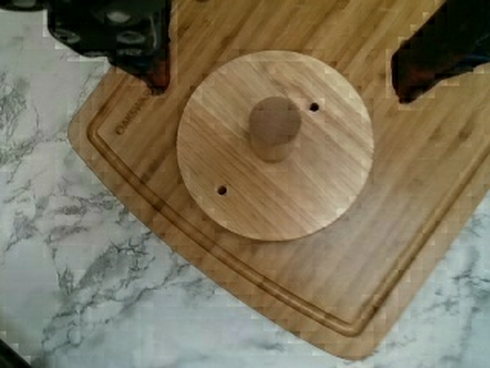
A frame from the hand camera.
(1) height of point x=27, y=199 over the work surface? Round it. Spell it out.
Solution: zero centimetres
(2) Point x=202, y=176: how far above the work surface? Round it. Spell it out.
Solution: four centimetres
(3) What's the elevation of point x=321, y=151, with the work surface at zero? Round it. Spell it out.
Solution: four centimetres
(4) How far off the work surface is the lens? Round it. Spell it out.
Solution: thirty-nine centimetres
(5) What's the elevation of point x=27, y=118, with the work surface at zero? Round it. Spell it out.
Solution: zero centimetres
